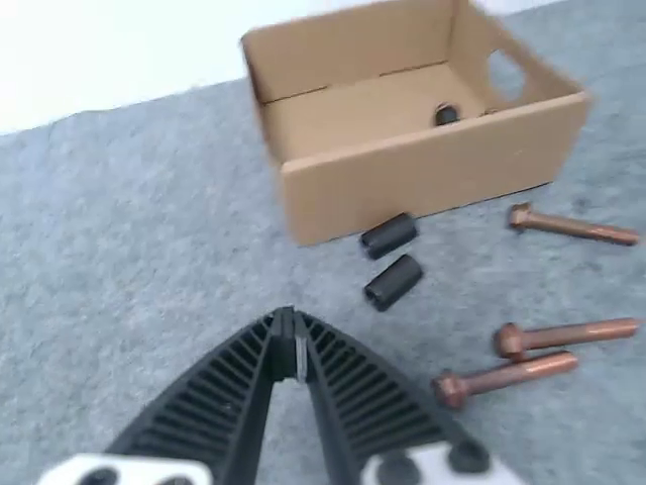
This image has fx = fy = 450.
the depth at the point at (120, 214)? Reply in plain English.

The depth is 13 inches.

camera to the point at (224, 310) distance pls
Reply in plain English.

Its depth is about 11 inches.

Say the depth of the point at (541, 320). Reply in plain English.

Close to 10 inches.

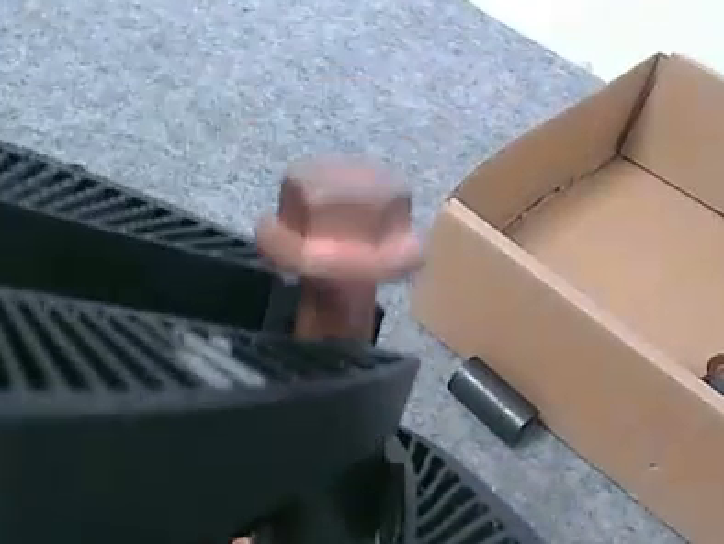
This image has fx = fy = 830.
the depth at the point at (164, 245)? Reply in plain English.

The depth is 5 inches.

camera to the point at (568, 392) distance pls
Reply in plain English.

Its depth is about 12 inches.

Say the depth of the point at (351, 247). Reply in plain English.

Close to 4 inches.

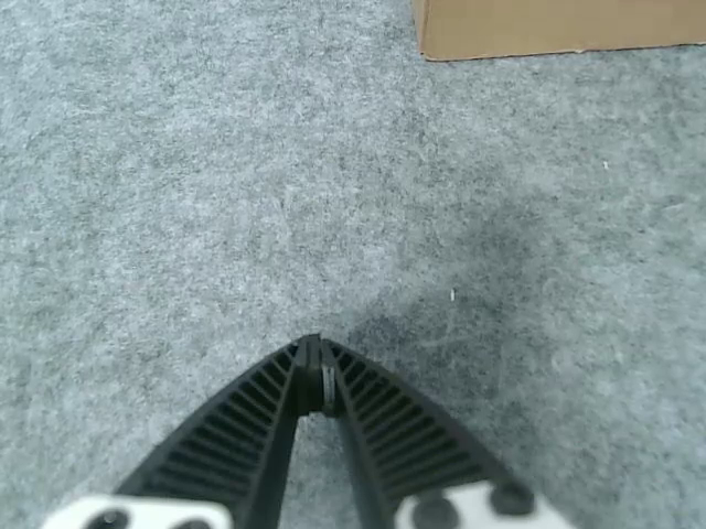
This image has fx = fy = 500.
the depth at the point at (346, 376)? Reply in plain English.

The depth is 4 inches.

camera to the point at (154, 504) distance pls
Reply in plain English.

Its depth is about 3 inches.

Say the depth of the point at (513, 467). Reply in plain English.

Close to 6 inches.

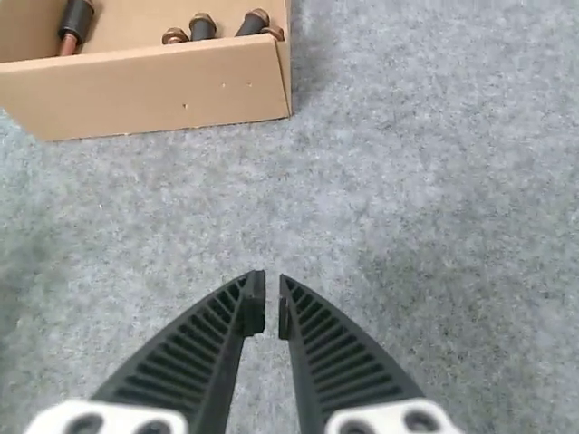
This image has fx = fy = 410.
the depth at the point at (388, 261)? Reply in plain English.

The depth is 9 inches.

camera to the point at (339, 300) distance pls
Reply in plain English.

Its depth is about 9 inches.

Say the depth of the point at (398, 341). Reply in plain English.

Close to 8 inches.

